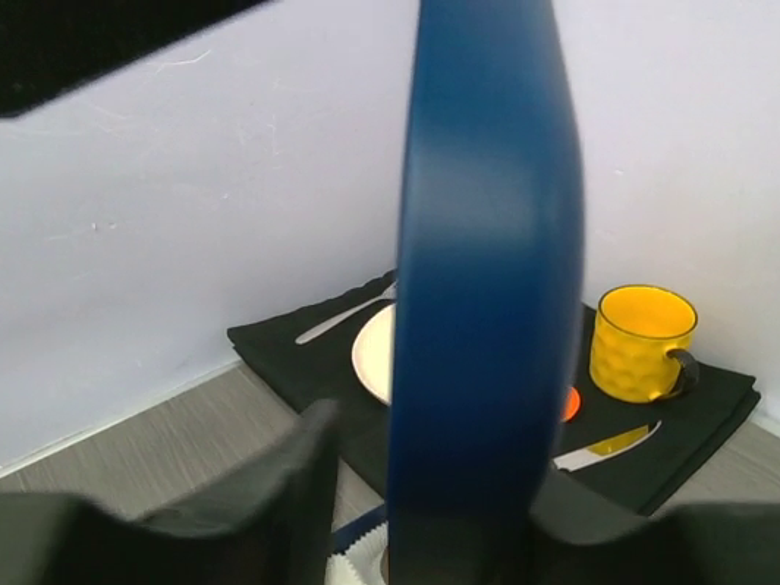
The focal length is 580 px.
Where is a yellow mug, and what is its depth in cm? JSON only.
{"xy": [642, 340], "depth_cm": 50.5}
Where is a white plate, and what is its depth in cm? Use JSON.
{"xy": [376, 349], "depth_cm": 62.1}
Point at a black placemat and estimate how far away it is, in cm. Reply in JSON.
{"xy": [701, 403], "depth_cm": 54.1}
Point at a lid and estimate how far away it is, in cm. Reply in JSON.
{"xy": [488, 293], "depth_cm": 5.5}
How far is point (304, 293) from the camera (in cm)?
73.0
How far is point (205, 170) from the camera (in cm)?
57.7
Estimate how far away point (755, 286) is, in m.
0.52
